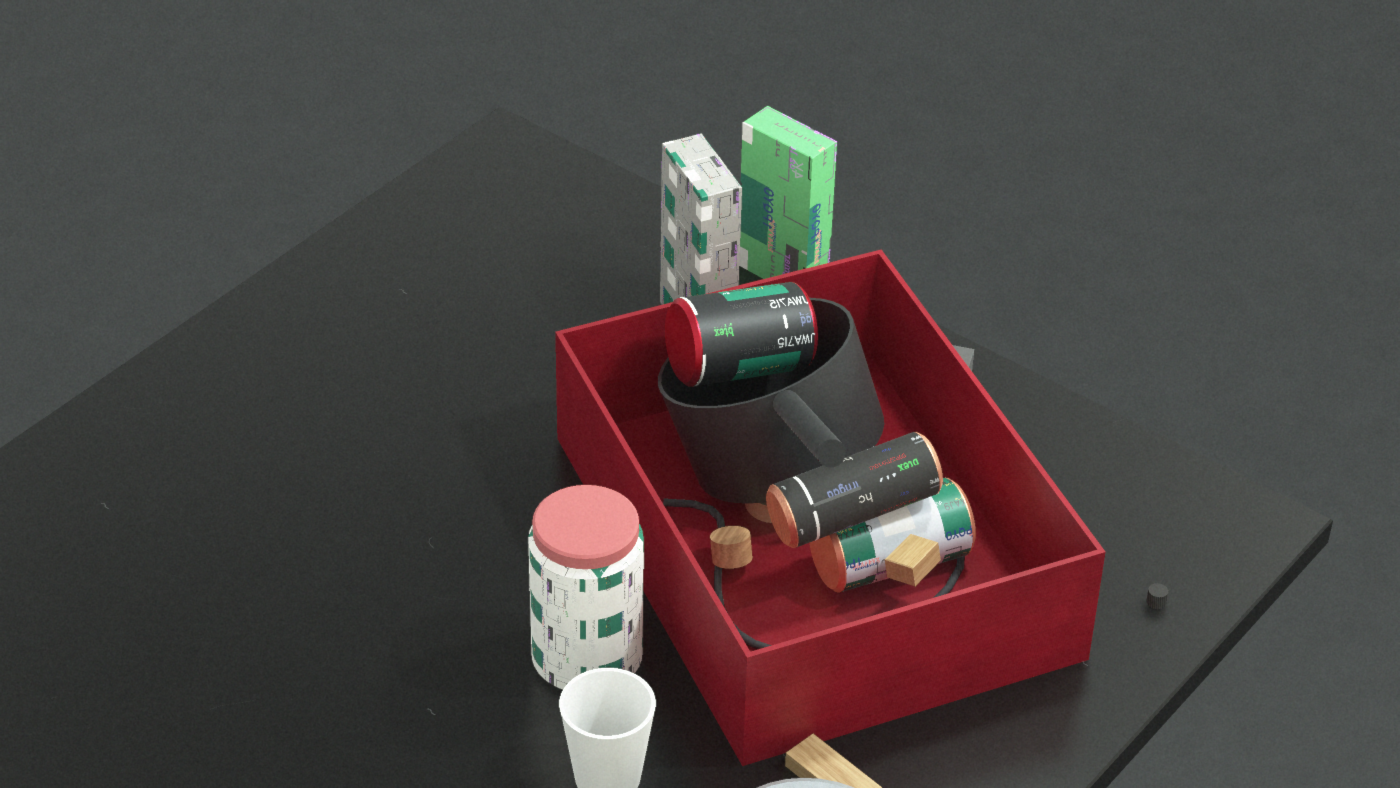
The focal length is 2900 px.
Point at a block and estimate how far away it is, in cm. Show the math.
Position in the image: (912, 560)
Endpoints: (894, 578), (931, 541)
Size in the image = √((931 − 894)² + (578 − 541)²) = 52 px
True size ≈ 4.3 cm
Depth = focal length × true size ÷ size in the image = 2900 × 4.3 ÷ 52 = 239.8 cm
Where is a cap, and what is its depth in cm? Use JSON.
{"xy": [1157, 596], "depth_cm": 233.8}
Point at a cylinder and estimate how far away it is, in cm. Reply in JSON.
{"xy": [731, 547], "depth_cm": 233.7}
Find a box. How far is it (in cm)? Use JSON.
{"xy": [785, 195], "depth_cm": 257.3}
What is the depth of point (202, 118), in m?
4.366
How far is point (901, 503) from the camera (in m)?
2.292
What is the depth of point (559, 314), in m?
2.611
